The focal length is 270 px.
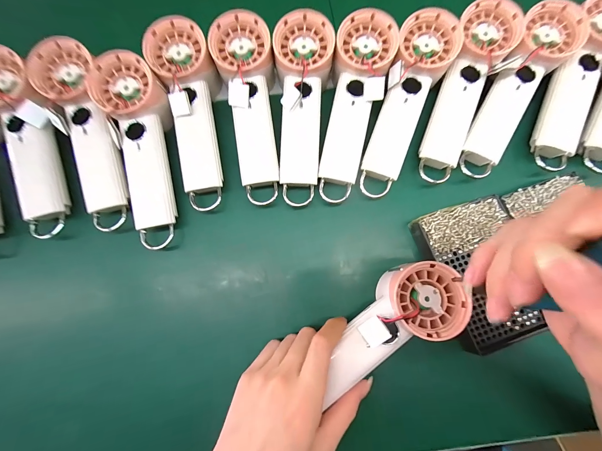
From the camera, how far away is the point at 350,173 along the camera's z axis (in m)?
0.284

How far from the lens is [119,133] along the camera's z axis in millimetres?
276

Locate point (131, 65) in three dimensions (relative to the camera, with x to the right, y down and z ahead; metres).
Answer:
(-0.175, -0.166, 0.277)

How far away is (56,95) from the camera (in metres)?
0.269

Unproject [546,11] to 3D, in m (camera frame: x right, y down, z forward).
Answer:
(0.257, -0.224, 0.279)

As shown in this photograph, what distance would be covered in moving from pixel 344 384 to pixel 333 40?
0.325 m

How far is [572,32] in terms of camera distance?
276 mm

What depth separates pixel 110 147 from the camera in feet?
0.933

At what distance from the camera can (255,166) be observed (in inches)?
11.30

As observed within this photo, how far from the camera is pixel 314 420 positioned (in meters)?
0.190

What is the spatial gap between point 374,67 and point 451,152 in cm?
12.1

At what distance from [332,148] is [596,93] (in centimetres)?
29.2

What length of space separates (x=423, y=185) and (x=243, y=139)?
0.667 ft

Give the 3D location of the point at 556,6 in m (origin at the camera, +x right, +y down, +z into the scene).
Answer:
(0.262, -0.226, 0.275)

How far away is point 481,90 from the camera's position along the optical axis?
11.37 inches

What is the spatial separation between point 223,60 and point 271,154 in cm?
10.8

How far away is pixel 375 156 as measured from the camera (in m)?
0.290

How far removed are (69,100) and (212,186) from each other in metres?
0.167
